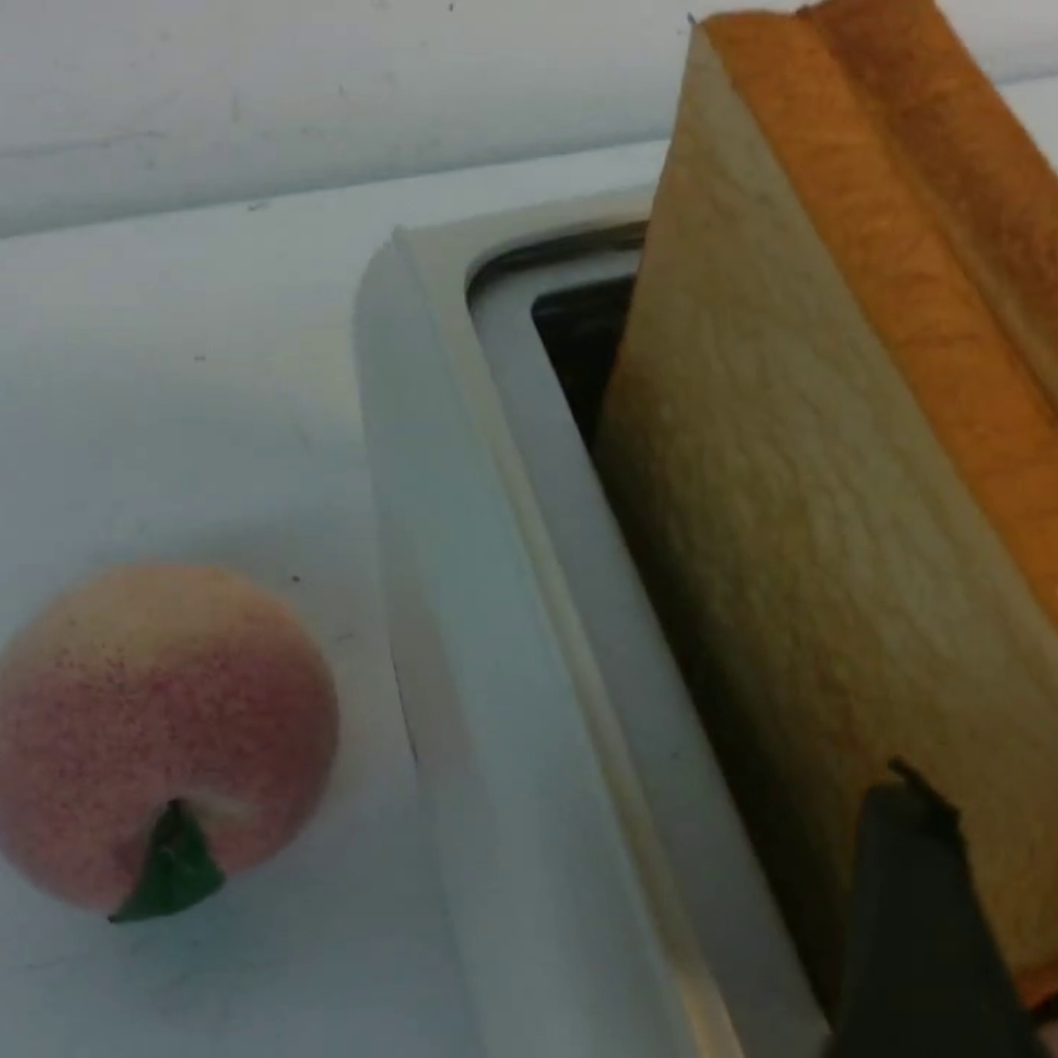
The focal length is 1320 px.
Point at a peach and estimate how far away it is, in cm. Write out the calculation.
Position in the image: (155, 729)
Edge pixels: (62, 594), (236, 874)
Size in pixels = √((236 − 62)² + (874 − 594)²) = 330 px
Real size ≈ 7.2 cm
Distance from the camera = focal length × real size ÷ size in pixels = 1320 × 7.2 ÷ 330 = 28.8 cm
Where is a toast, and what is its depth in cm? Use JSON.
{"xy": [889, 443], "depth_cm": 13.9}
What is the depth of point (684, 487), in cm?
18.5
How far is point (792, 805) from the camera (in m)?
0.168
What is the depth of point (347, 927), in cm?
32.1
